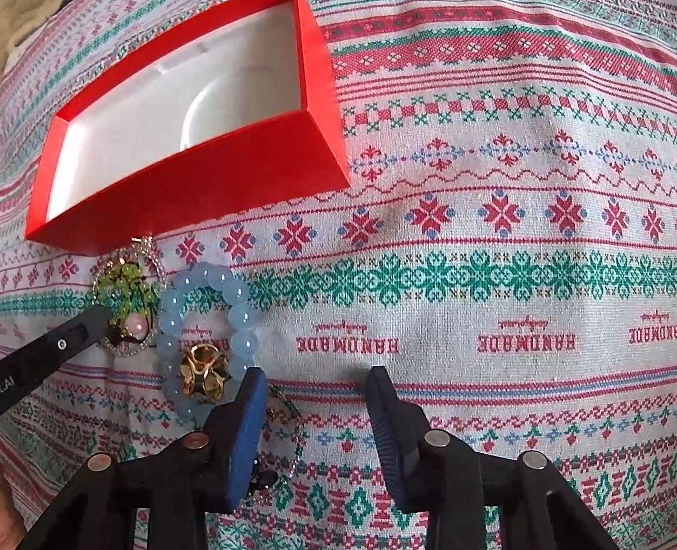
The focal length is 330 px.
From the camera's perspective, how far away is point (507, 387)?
4.29 inches

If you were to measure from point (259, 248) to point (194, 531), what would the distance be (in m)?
0.118

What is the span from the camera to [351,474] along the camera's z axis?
114 mm

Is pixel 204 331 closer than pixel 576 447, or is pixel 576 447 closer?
pixel 576 447

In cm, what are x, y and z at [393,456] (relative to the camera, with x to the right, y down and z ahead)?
(1.4, 4.6, 7.5)

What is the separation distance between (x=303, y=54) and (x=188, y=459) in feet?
0.407

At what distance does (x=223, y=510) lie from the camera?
5.8 cm

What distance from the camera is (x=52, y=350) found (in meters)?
0.107

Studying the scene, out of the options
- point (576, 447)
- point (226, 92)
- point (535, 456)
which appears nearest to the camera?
point (535, 456)

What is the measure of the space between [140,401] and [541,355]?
18.9 centimetres

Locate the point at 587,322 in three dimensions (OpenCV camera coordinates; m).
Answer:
(0.099, 0.017, 0.104)

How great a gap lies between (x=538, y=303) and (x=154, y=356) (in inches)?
7.03

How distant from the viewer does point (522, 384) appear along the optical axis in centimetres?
10.8

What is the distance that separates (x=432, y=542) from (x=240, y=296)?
120 mm

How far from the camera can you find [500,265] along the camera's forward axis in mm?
116

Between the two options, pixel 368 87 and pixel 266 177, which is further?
pixel 368 87

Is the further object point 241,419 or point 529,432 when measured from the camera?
point 529,432

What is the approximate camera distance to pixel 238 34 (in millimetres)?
126

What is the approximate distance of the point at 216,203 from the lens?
0.462 ft

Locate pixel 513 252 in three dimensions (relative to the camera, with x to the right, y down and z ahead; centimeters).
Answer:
(6.8, -0.9, 11.5)

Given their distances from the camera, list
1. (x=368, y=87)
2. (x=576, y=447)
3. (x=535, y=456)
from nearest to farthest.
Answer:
1. (x=535, y=456)
2. (x=576, y=447)
3. (x=368, y=87)

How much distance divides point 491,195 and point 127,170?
169 mm

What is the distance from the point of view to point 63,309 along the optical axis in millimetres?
169
